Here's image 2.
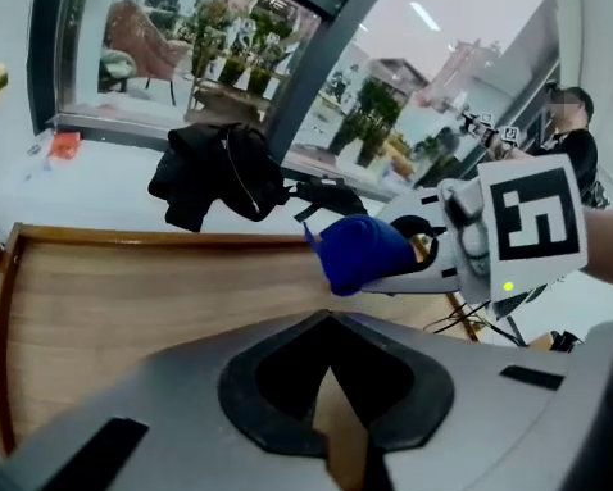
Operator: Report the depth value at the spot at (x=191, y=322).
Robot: 15.4cm
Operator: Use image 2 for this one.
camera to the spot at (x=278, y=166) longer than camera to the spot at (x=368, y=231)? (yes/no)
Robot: Yes
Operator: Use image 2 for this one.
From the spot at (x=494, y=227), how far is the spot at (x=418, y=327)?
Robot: 25.1cm
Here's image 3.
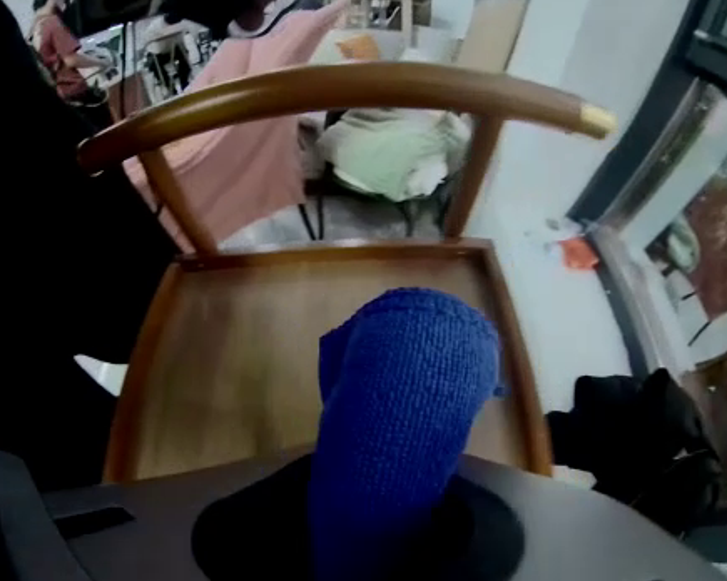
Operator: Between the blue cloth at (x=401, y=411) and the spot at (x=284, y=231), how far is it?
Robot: 116.3cm
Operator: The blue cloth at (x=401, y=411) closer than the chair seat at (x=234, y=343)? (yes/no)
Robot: Yes
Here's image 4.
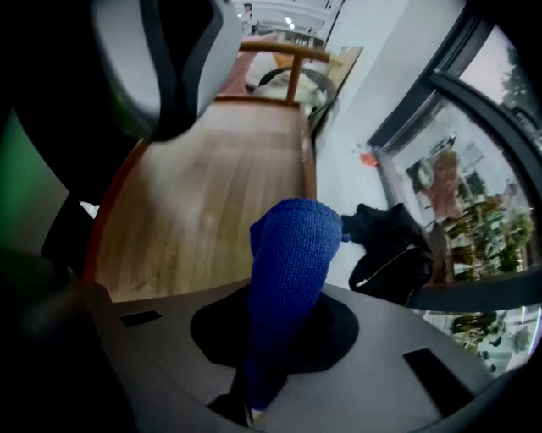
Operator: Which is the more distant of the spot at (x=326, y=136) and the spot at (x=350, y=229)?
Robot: The spot at (x=326, y=136)
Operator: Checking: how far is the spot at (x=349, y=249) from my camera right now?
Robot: 42.3cm
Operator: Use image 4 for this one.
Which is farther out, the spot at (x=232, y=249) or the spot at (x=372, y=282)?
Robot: The spot at (x=372, y=282)
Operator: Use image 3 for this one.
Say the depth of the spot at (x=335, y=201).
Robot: 125.1cm
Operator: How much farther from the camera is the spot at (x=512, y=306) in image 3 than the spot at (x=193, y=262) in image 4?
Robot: 6.5cm
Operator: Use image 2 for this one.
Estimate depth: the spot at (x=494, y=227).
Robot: 8.9cm
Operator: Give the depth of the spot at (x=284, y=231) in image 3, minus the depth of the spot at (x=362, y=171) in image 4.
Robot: 51.3cm
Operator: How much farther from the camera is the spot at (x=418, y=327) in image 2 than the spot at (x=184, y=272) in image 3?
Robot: 7.2cm
